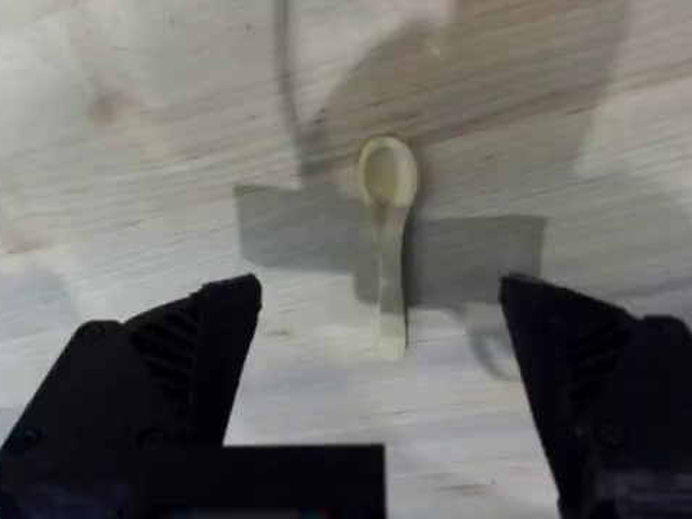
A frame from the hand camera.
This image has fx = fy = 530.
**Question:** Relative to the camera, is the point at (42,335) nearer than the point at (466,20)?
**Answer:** no

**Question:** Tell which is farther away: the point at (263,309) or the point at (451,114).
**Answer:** Looks like the point at (263,309).

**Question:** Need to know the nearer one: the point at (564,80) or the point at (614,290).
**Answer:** It's the point at (564,80).

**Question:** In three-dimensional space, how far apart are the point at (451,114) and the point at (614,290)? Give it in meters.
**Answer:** I get 0.11 metres.

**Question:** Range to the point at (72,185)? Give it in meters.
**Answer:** That's 0.25 metres.

